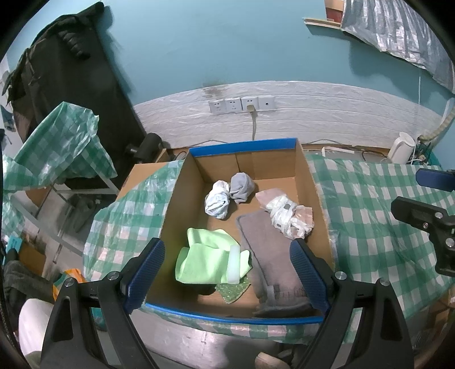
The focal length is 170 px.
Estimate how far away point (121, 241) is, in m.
0.373
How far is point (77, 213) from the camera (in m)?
1.011
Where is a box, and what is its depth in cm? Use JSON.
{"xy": [273, 163], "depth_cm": 35.8}
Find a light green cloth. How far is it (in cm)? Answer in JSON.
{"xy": [201, 263], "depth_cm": 25.0}
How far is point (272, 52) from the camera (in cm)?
55.8
